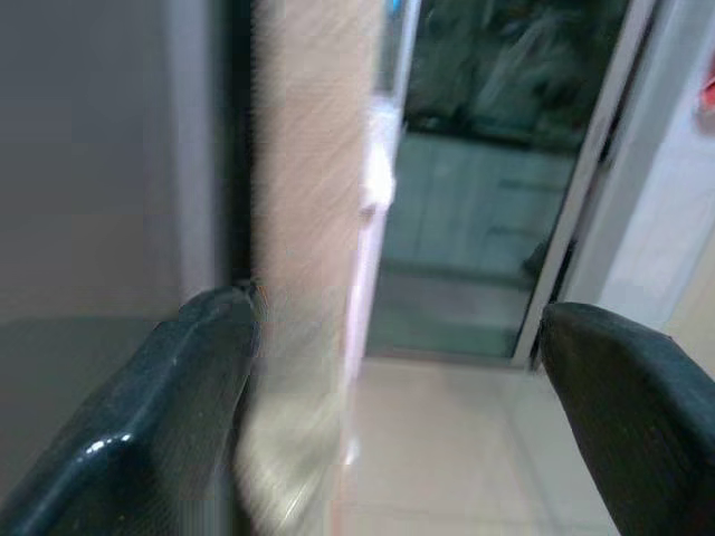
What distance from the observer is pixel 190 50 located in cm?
9.5

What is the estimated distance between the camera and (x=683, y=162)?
101.0cm

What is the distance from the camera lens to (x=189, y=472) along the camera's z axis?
67 mm

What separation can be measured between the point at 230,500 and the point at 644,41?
1.269 meters

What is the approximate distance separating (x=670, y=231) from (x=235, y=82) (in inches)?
49.53

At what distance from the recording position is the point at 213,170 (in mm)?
98

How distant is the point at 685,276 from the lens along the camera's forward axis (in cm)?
113.0

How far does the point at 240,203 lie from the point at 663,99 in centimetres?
120.2

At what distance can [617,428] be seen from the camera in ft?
0.238

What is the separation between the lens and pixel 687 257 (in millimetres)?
1108

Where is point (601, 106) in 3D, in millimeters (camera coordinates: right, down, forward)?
(589, -386, 1086)

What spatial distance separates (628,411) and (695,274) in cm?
131.0

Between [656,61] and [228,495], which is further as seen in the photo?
[656,61]

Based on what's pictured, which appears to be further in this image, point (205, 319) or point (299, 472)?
point (299, 472)

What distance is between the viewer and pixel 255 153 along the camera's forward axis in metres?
0.097

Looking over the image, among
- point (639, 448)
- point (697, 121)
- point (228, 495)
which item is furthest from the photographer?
point (697, 121)

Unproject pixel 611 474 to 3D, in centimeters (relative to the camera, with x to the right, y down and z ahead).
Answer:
(4.2, 3.4, 7.4)

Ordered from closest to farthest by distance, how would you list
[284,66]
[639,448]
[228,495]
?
1. [639,448]
2. [284,66]
3. [228,495]

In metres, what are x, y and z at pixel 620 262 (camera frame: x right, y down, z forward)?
(0.653, -0.011, 1.120)

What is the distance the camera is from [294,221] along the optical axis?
105 millimetres

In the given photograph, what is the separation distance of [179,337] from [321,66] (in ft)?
0.200

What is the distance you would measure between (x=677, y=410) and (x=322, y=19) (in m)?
0.092

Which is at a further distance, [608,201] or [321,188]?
[608,201]
